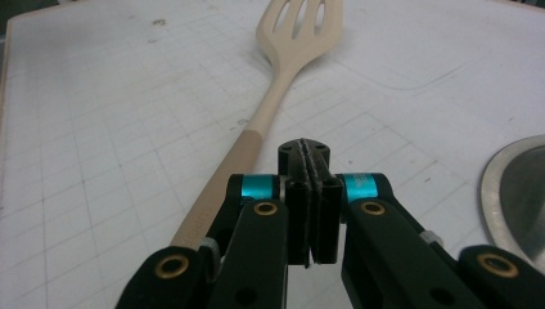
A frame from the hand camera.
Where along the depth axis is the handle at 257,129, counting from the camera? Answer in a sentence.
I'd estimate 19.5 centimetres.
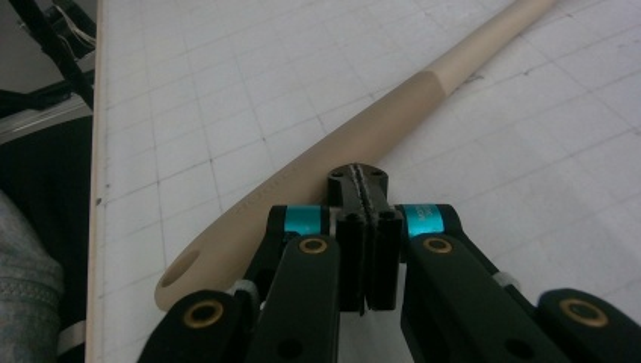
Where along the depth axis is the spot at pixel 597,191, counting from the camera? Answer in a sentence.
I'd estimate 10.2 centimetres.
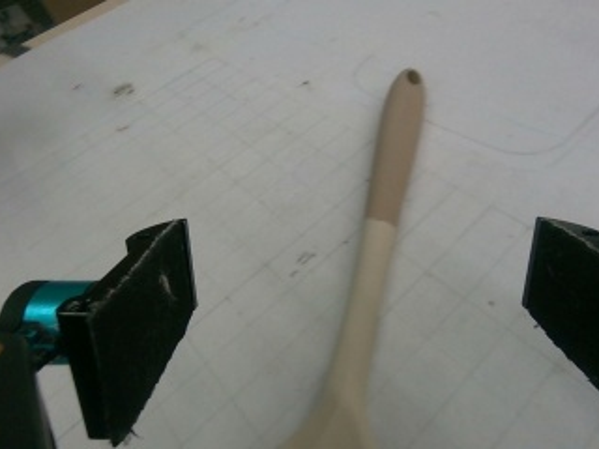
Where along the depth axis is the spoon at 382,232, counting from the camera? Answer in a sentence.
I'd estimate 19.2 centimetres.
